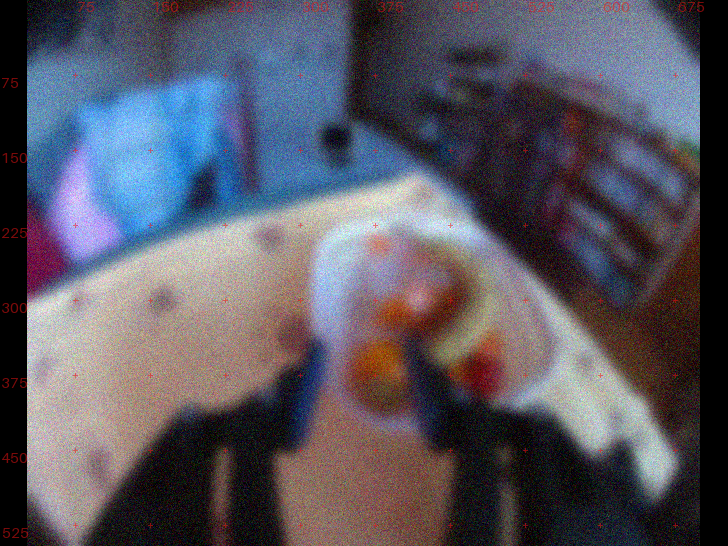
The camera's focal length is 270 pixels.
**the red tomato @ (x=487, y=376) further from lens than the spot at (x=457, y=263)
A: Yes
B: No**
B: No

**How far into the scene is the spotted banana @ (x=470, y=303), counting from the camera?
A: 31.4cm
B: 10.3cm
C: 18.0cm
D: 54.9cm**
C: 18.0cm

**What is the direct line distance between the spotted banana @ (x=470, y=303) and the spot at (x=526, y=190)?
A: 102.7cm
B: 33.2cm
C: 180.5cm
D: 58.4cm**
A: 102.7cm

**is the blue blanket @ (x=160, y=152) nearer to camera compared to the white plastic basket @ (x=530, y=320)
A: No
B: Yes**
A: No

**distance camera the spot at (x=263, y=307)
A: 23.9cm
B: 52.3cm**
A: 23.9cm

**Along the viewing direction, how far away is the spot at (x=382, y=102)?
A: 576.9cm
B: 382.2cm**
B: 382.2cm

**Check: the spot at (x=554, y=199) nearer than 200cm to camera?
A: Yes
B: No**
A: Yes

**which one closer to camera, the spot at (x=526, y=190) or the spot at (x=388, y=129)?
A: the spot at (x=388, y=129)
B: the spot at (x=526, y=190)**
B: the spot at (x=526, y=190)

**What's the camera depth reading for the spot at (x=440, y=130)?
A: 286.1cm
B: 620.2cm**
A: 286.1cm

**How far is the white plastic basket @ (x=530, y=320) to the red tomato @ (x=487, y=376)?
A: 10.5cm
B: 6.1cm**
B: 6.1cm

